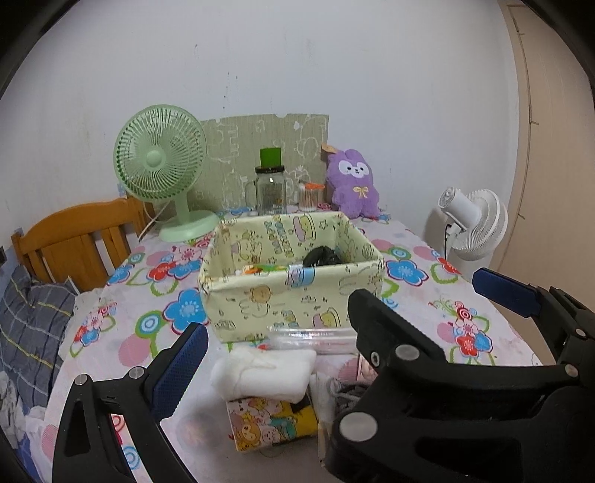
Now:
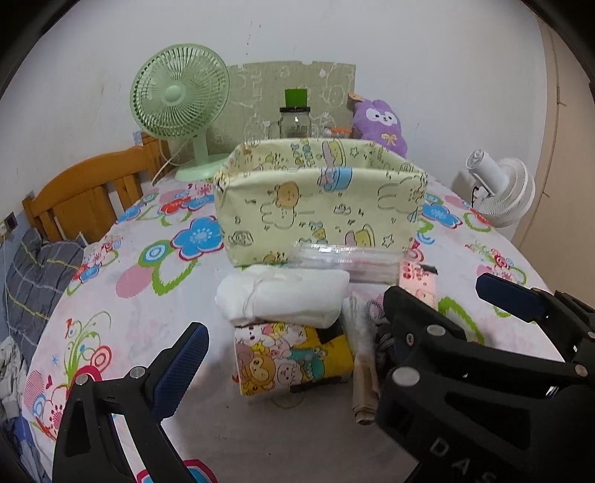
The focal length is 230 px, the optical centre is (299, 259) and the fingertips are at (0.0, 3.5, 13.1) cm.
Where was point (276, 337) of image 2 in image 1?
[259, 408]
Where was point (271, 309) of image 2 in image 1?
[254, 391]
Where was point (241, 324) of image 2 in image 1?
[232, 399]
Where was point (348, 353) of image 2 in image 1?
[313, 419]
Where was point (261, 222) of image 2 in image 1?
[241, 314]
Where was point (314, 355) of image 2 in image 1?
[288, 422]
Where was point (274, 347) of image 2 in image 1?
[258, 416]
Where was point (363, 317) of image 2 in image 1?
[325, 392]
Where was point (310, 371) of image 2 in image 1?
[286, 433]
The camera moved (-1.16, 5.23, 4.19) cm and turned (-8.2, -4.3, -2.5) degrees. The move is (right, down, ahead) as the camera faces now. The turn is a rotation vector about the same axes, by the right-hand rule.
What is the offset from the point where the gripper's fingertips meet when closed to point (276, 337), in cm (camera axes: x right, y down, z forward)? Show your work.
In image 1: (259, 408)
Lens distortion: too large to triangulate
Depth by eye ~ 14.6 cm
Right of the camera ~ -1.5 cm
Down from the camera ~ 5.2 cm
Offset = (right, down, depth) - fingertips = (-1.5, 5.2, 14.6) - (0.0, 3.5, 13.1) = (-1.5, 1.7, 1.5) cm
Would the fingertips close on that exact spot? no
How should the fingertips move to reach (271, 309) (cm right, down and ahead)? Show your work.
In image 1: (254, 391)
Lens distortion: too large to triangulate
Depth by eye ~ 14.2 cm
Right of the camera = (x - centre x) * depth / focal length = (271 - 299) * 14.2 / 230 = -1.7 cm
Down from the camera = (y - centre y) * depth / focal length = (309 - 259) * 14.2 / 230 = 3.1 cm
Offset = (right, down, depth) - fingertips = (-1.7, 3.1, 14.2) - (0.0, 3.5, 13.1) = (-1.7, -0.4, 1.1) cm
Would the fingertips close on that exact spot? maybe
